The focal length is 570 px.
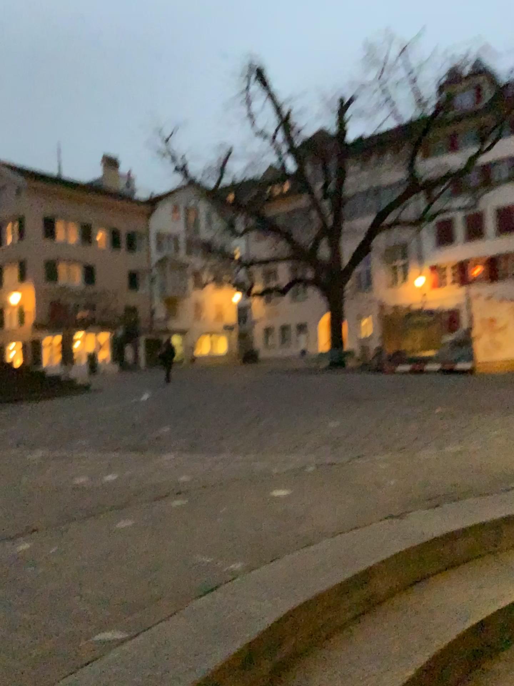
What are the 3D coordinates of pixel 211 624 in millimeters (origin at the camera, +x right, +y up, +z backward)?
(-129, -838, -1661)

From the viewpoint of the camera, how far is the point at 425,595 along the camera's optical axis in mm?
2188

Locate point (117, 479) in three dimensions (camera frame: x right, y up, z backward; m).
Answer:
(-0.98, -1.03, -4.08)

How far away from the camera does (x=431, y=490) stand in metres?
3.19

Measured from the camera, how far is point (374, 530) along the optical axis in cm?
252

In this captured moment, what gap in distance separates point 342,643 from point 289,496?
1.59m

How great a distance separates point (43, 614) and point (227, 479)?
2261mm

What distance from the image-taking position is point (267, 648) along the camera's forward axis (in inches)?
61.7

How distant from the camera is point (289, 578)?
79.4 inches

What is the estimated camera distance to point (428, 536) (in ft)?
8.05

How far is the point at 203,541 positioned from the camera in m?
2.51

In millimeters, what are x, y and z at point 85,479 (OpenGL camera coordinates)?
(-1218, -1031, -4094)

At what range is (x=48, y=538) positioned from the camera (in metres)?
2.78

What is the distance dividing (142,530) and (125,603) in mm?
928

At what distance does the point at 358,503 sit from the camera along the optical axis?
302 cm
